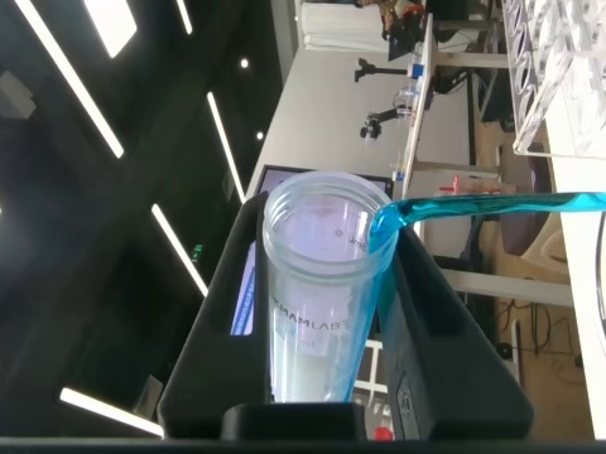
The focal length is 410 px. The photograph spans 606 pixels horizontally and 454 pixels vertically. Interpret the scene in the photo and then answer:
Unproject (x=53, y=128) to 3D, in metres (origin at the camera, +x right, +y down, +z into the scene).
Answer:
(-2.326, -0.925, 3.670)

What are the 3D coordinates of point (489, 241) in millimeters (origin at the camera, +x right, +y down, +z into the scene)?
(1413, 110, 3157)

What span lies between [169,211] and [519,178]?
14.897 feet

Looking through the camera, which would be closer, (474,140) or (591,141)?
(591,141)

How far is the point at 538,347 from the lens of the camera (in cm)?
207.7

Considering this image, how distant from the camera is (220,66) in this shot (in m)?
5.604

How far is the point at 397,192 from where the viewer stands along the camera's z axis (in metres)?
3.372

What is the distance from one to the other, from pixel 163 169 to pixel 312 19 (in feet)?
8.440

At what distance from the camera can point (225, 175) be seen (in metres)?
5.992

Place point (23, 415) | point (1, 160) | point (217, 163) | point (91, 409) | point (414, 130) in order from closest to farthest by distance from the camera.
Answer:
point (414, 130)
point (1, 160)
point (23, 415)
point (91, 409)
point (217, 163)

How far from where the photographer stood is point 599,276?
29.9 centimetres

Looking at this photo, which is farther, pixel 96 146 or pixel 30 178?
pixel 96 146

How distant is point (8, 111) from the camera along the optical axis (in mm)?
3294

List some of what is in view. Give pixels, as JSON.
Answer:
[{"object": "tube", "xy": [321, 309]}]

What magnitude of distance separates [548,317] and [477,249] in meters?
1.048

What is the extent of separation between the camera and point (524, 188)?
46.28 inches

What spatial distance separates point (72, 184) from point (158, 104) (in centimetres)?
144.0

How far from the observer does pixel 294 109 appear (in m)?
4.395
